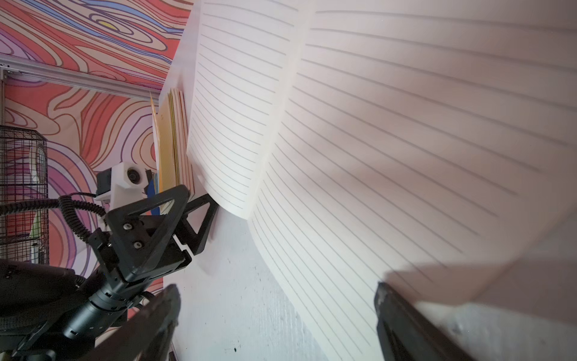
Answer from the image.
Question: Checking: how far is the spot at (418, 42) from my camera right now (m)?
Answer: Around 0.084 m

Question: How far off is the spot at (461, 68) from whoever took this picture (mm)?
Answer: Around 74 mm

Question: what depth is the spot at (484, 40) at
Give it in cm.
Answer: Around 7.0 cm

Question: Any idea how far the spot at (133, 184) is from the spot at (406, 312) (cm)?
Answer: Around 31.0 cm

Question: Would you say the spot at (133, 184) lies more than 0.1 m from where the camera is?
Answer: Yes

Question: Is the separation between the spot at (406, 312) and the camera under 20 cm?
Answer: Yes

